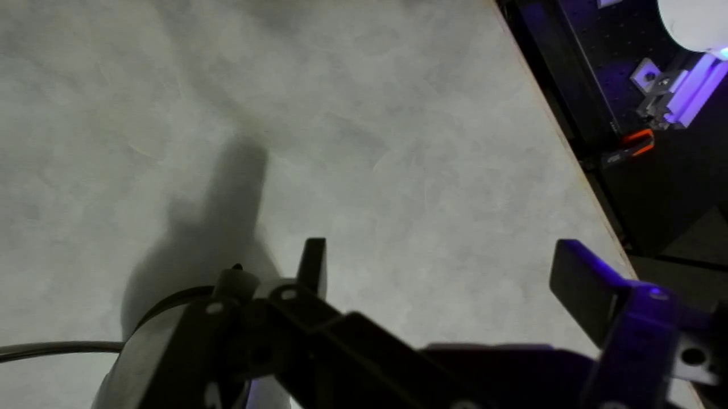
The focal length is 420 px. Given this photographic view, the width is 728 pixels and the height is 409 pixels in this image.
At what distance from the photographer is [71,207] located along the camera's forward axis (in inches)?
15.67

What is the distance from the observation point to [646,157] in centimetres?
58.6

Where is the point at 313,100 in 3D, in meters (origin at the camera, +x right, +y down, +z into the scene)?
(-0.055, -0.114, 0.445)

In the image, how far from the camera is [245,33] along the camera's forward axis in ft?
1.376

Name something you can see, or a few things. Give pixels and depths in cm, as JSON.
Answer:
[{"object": "kettle", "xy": [694, 23], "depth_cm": 50.9}]

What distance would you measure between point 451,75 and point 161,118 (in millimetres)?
314

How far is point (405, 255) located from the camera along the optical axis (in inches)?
19.37

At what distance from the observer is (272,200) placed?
445 millimetres

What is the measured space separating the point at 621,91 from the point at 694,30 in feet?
0.320

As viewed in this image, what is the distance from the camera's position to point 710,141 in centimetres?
60.7

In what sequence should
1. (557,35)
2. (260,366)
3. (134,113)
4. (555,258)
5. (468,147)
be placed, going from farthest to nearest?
1. (557,35)
2. (468,147)
3. (134,113)
4. (555,258)
5. (260,366)

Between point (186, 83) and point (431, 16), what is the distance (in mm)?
273

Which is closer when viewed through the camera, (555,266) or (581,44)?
(555,266)

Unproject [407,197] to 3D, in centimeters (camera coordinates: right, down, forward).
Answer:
(4.9, -1.1, 48.5)

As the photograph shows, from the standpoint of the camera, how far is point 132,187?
16.09 inches

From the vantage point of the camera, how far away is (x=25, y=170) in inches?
15.15

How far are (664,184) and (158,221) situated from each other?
0.664 m

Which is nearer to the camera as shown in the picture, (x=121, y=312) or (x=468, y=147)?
(x=121, y=312)
